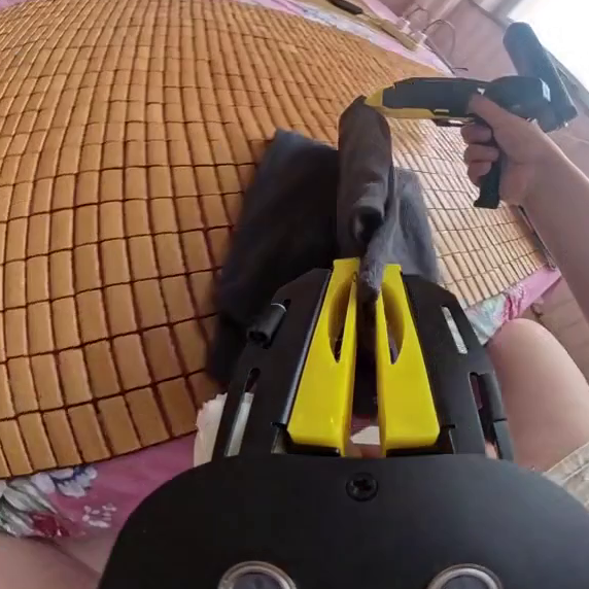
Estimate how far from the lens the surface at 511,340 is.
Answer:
0.378 meters
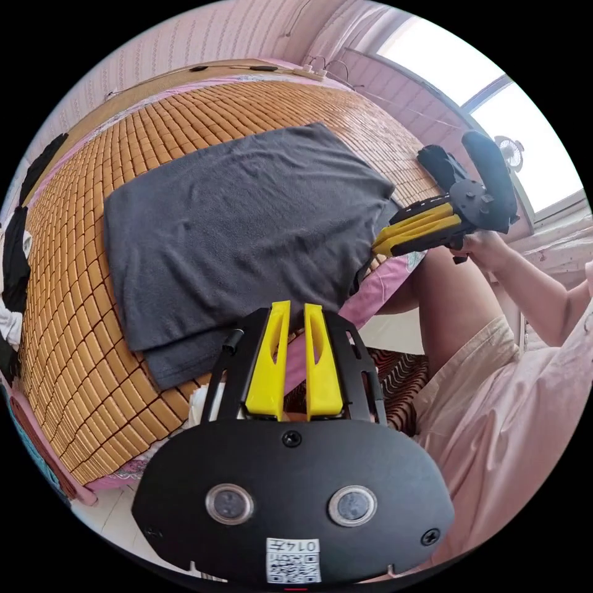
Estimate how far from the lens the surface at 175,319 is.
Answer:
0.168 meters
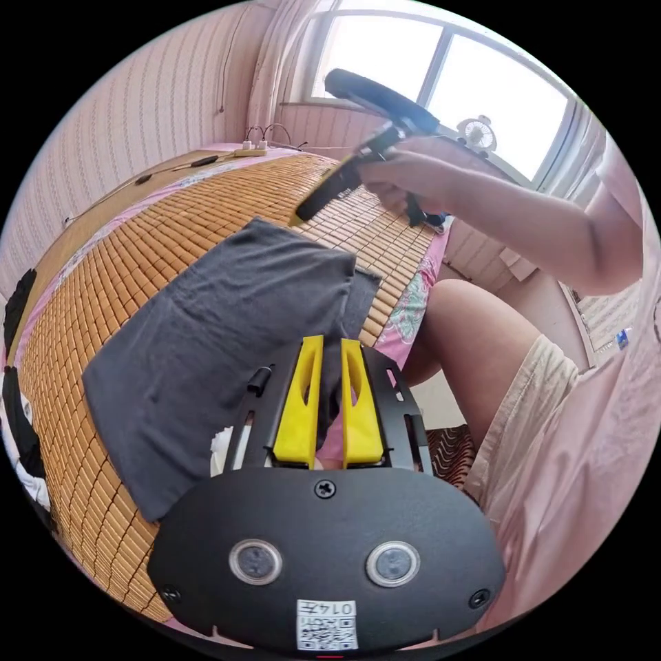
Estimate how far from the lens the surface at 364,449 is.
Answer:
0.062 meters
